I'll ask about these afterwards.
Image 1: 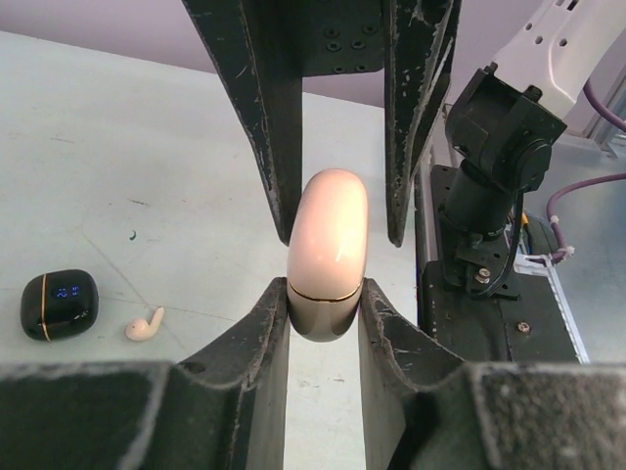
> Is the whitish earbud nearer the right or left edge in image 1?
left
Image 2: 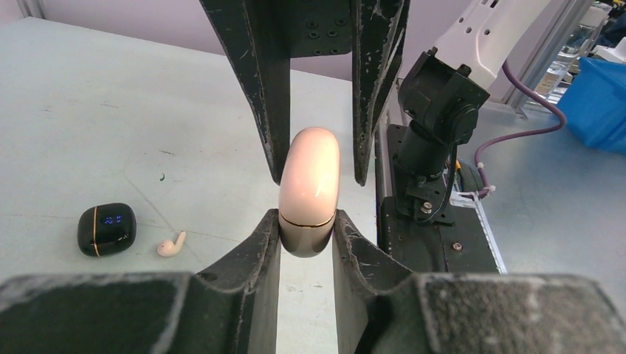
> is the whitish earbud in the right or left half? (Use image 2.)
left
